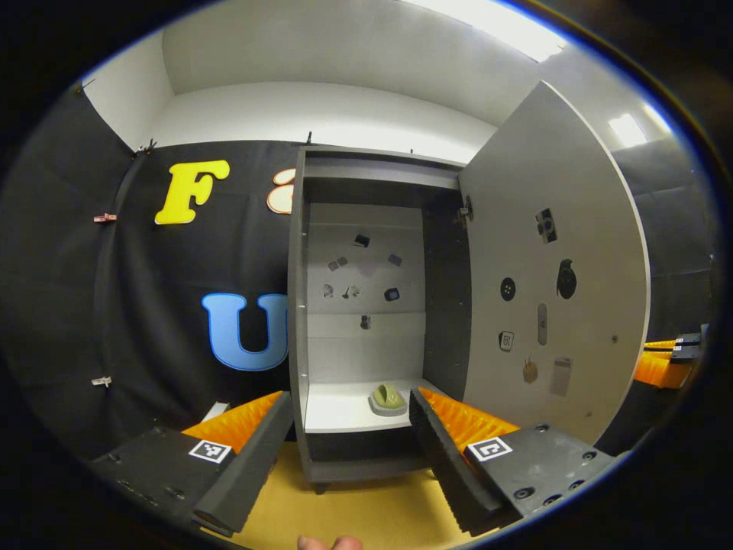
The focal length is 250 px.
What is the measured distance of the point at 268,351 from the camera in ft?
2.520

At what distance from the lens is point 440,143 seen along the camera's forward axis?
3.746 feet

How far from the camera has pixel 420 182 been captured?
511mm

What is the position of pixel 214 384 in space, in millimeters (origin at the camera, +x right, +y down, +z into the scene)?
(-536, 451, 668)

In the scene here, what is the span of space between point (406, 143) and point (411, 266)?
2.661 feet

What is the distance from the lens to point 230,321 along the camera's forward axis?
0.735 metres

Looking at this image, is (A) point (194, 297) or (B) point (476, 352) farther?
(A) point (194, 297)

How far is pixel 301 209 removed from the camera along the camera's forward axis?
1.418 feet

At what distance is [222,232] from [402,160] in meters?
0.672

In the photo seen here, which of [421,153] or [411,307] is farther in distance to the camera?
[421,153]

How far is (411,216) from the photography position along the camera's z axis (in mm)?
780

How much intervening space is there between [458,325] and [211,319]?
2.539 feet

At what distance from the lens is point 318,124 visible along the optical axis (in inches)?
37.66

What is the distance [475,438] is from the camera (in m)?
0.081

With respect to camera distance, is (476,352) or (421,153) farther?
(421,153)

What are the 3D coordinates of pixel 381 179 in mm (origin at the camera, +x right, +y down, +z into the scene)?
(35, -236, 493)

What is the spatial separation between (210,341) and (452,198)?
2.992ft

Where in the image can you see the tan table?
(358,512)
